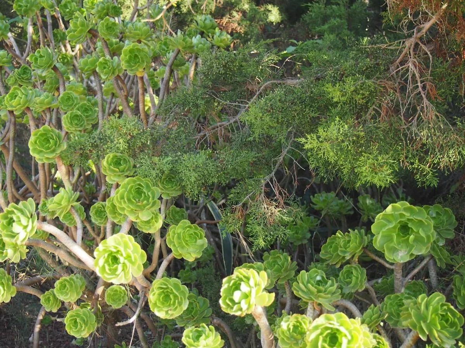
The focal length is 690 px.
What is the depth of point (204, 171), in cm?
222.6
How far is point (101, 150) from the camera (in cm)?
231.9
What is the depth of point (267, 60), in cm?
248.7
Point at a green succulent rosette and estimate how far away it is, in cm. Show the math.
Position in the image: (402, 232)
Edges: (373, 238), (433, 226)
Span in the image = sqrt((433 - 373)^2 + (238 - 226)^2) = 61 px
Real span ≈ 17.5 cm
Depth = focal length * real span / span in the image = 690 * 17.5 / 61 = 198.0 cm
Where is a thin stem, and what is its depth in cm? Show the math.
Position in the image: (68, 243)
Edges: (37, 221), (95, 266)
Span in the image = sqrt((95 - 37)^2 + (266 - 221)^2) = 73 px
Real span ≈ 25.0 cm
Depth = focal length * real span / span in the image = 690 * 25.0 / 73 = 236.3 cm
